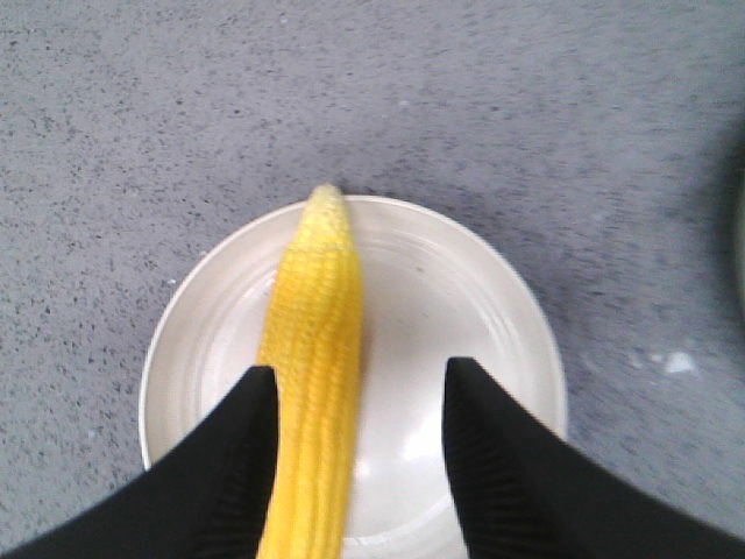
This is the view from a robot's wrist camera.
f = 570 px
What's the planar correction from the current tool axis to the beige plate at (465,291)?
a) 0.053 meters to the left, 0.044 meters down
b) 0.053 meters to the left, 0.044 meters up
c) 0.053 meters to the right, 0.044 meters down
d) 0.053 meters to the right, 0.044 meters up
c
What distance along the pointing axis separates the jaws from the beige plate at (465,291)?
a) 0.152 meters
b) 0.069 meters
a
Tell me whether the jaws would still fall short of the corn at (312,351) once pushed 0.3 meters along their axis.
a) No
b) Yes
a
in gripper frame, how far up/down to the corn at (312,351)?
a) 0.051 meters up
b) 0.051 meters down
b
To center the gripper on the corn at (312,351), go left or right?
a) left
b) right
a
